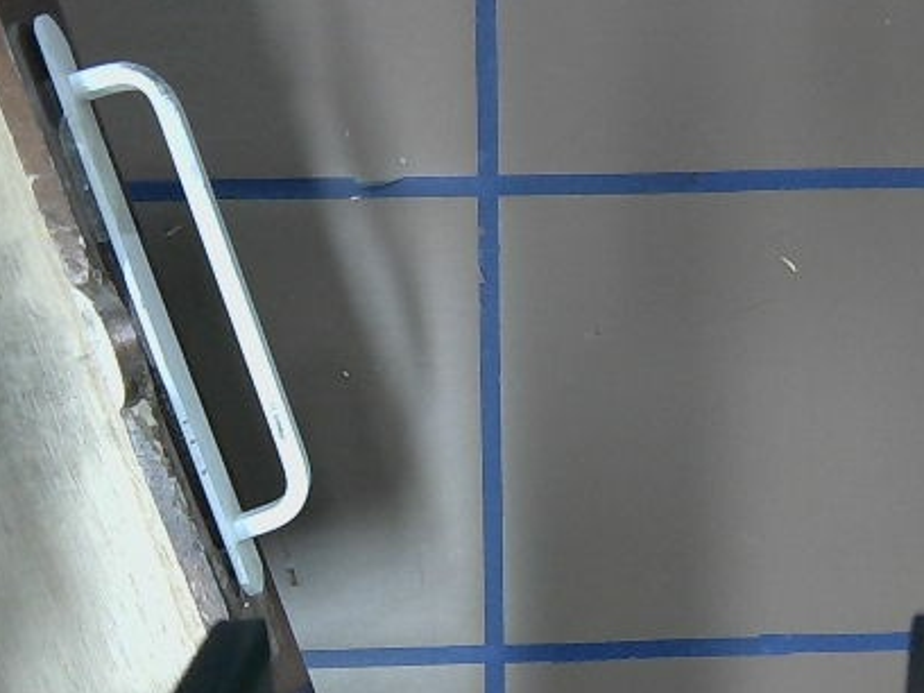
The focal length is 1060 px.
Prompt: how to center the jaws on the handle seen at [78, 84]? left or right, up or down, how much
1) left by 15.8 centimetres, then down by 9.6 centimetres
2) right by 15.8 centimetres, then up by 9.6 centimetres
3) left by 15.8 centimetres, then up by 9.6 centimetres
4) right by 15.8 centimetres, then down by 9.6 centimetres
Response: 3

Prompt: After going 12 centimetres forward, am I still short of the handle?
1) Yes
2) No
Response: 1

